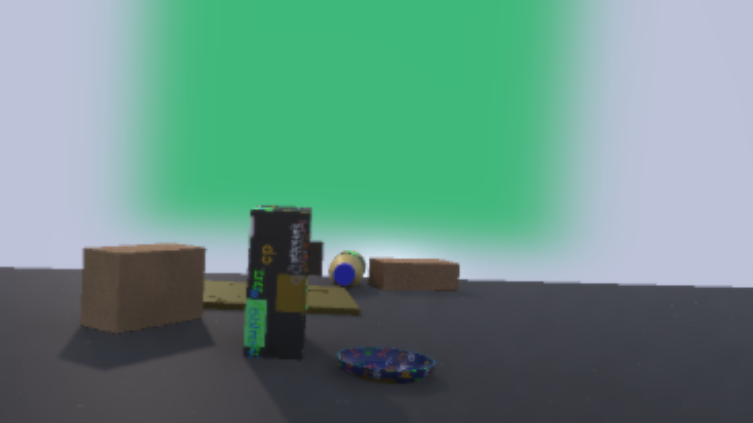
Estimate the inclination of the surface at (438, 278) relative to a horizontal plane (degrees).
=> 90
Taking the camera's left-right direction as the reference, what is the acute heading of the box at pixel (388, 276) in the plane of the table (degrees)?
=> 23
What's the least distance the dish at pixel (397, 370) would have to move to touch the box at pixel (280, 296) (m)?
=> 0.033
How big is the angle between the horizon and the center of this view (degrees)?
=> 2
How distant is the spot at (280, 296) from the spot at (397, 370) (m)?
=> 0.126
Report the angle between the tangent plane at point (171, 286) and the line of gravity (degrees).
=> 0
